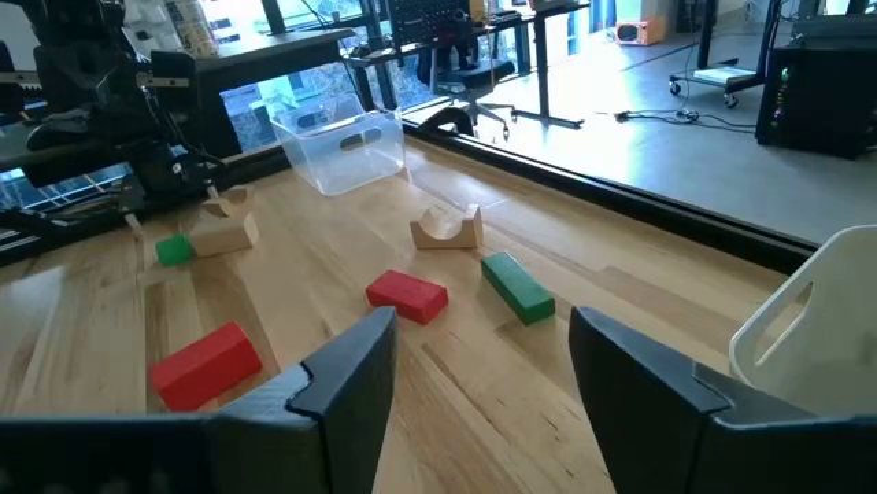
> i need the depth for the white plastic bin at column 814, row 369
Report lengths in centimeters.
24.1 cm
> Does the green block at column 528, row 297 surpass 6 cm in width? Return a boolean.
False
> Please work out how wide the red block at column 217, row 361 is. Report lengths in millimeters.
39 mm
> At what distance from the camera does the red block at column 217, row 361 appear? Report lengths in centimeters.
29.8 cm
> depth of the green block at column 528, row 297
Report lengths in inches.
12.6 in
